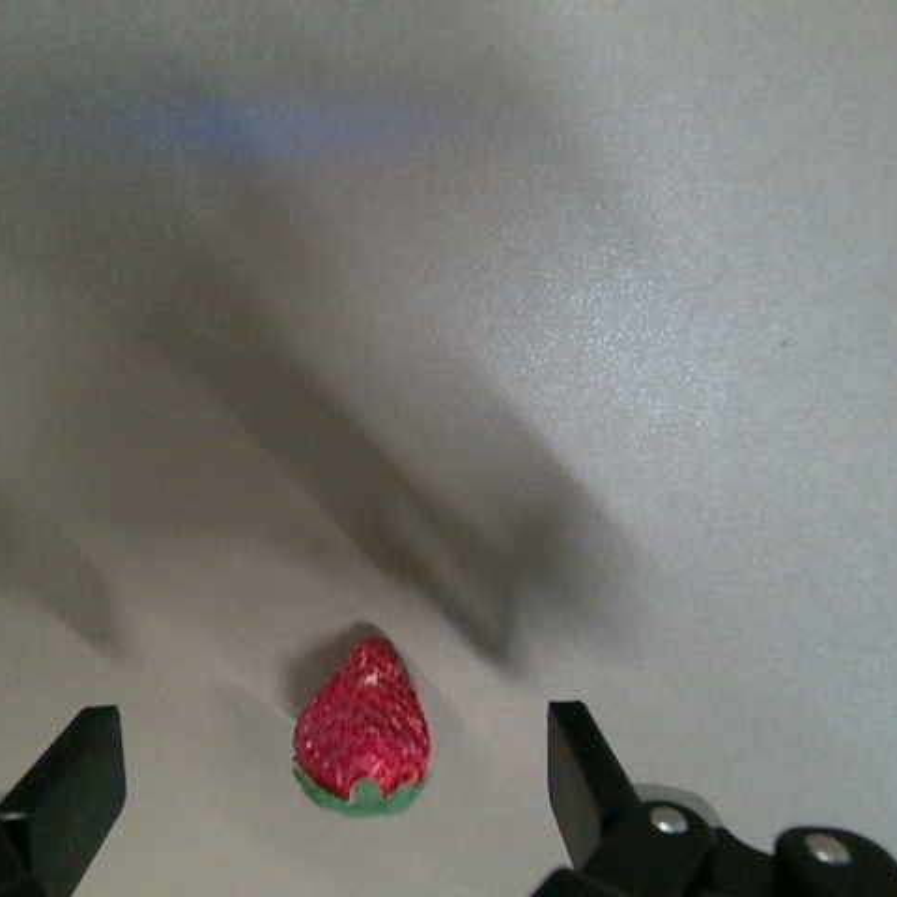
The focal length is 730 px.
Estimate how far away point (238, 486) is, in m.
0.155
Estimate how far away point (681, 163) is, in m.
0.126
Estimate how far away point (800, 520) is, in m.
0.149
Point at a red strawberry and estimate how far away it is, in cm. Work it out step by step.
Position in the image: (361, 739)
Edge pixels: (361, 641), (361, 815)
Span in pixels = 815 - 641 = 174 px
Physical span: about 3.7 cm
Distance = focal length * physical span / span in pixels = 730 * 3.7 / 174 = 15.5 cm
